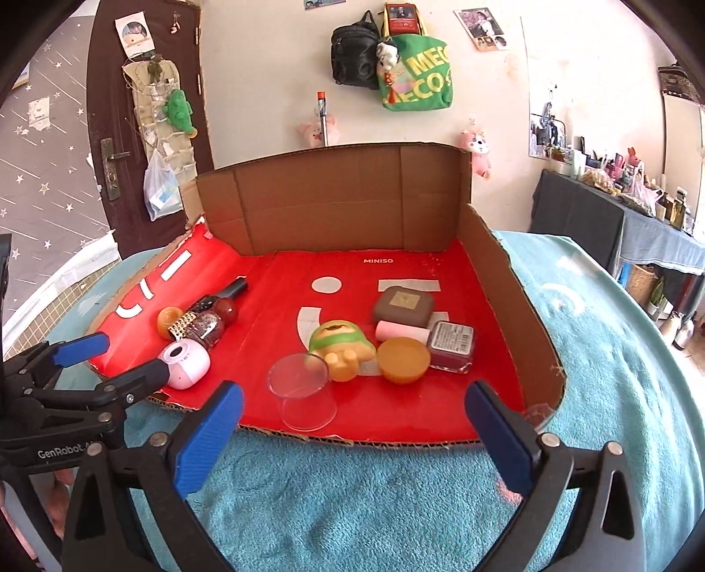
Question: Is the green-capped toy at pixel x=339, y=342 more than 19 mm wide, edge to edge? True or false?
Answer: true

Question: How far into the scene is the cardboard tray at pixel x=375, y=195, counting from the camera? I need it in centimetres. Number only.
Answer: 29.9

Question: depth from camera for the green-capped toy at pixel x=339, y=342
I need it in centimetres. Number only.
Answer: 17.2

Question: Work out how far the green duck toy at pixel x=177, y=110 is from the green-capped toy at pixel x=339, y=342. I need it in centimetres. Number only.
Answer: 133.0

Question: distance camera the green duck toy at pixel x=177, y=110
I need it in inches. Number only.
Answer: 30.3

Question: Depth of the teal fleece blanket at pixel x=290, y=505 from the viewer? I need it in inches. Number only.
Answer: 4.7

